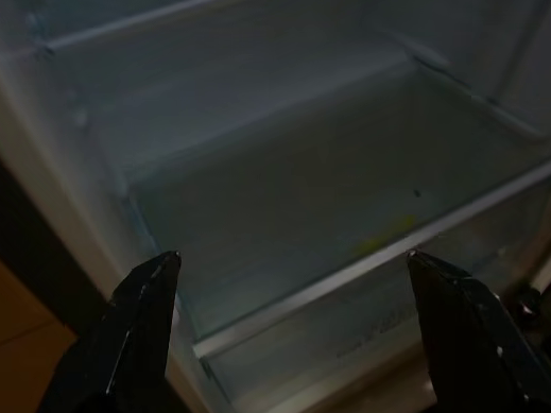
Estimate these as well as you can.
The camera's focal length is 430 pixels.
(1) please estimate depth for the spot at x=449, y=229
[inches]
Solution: 15.7
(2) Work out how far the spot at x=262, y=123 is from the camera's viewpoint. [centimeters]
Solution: 52.2
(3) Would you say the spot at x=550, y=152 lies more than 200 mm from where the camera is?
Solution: Yep.
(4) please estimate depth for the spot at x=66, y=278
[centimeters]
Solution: 19.4
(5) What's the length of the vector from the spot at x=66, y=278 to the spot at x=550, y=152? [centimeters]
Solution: 46.0
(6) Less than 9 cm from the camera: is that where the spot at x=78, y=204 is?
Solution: Nope.
